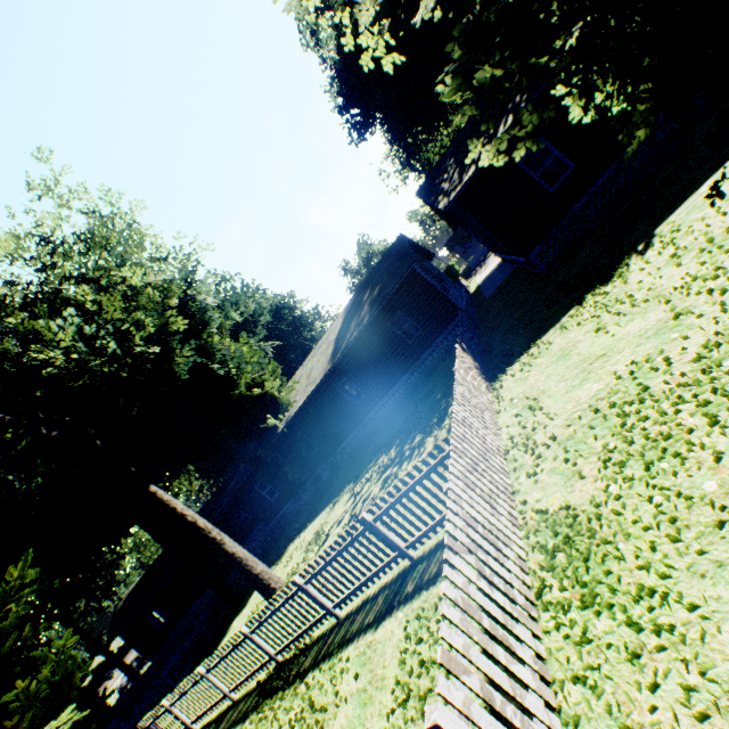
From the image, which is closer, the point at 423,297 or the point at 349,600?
the point at 349,600

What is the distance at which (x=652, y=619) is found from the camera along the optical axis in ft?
9.66

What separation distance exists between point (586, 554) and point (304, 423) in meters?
19.8

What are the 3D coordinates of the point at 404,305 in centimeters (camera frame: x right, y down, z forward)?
(212, -308, 1912)

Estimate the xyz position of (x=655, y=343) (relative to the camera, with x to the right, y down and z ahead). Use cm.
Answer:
(435, -32, 545)

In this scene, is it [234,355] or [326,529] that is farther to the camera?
[234,355]

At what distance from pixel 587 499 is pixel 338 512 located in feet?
40.6

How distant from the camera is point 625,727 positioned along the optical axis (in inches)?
102

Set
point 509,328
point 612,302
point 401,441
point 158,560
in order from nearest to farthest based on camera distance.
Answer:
point 612,302 → point 509,328 → point 401,441 → point 158,560

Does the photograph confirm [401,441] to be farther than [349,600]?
Yes

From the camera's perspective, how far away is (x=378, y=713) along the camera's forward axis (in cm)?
486

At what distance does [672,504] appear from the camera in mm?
3500

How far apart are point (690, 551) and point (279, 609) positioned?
27.1 ft

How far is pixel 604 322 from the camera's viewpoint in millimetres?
7195

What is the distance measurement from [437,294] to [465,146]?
6496 mm

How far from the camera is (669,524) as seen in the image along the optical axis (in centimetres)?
339

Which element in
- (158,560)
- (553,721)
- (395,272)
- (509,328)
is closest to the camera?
(553,721)

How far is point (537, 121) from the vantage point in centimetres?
263

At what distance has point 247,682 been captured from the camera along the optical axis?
9.62m

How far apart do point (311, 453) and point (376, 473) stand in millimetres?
9734

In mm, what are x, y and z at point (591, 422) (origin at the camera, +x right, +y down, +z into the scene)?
(3370, 853, 5406)

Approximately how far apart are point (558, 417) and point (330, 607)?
6213 millimetres

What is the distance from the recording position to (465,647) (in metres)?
2.89
